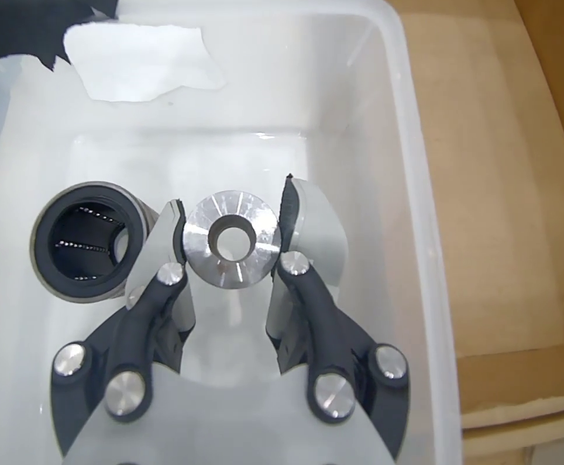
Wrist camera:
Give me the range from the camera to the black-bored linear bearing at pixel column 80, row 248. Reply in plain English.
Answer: Somewhere near 12.2cm.
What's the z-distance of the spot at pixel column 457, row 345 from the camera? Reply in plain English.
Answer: Depth: 19.5cm.
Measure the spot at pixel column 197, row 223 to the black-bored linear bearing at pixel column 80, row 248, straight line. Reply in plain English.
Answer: Approximately 6.6cm.
